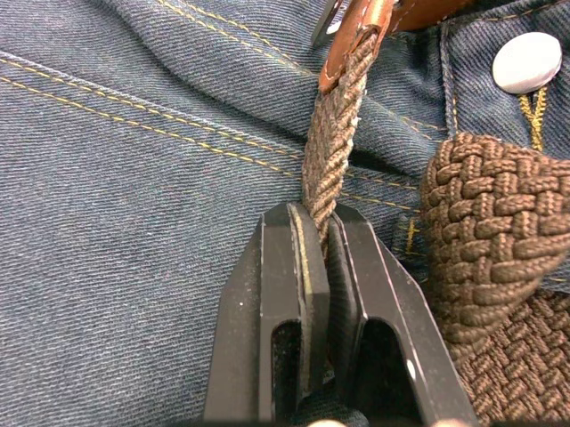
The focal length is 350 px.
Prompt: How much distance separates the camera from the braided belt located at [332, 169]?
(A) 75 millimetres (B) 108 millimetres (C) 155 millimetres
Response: (A) 75 millimetres

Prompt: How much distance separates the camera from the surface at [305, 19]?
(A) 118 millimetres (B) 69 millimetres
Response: (A) 118 millimetres

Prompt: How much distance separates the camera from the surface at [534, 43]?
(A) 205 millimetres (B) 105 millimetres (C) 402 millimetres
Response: (B) 105 millimetres

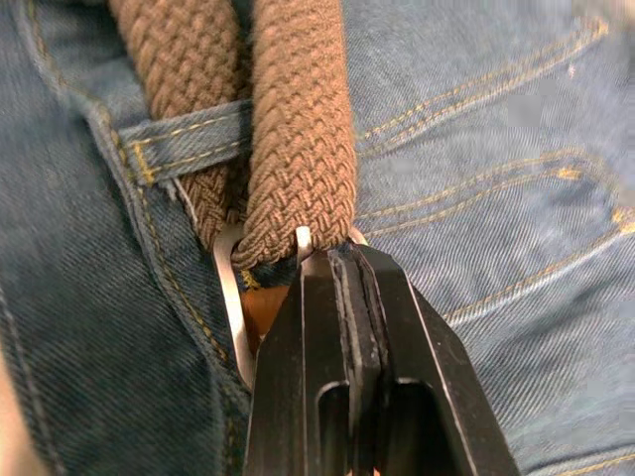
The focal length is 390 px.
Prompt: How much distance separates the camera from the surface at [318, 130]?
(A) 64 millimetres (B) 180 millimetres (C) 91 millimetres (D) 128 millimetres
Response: (C) 91 millimetres

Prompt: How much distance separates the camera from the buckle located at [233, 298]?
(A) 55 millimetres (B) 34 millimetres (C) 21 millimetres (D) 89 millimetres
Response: (D) 89 millimetres

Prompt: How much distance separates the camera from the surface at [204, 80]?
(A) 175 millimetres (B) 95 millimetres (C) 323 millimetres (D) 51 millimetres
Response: (B) 95 millimetres

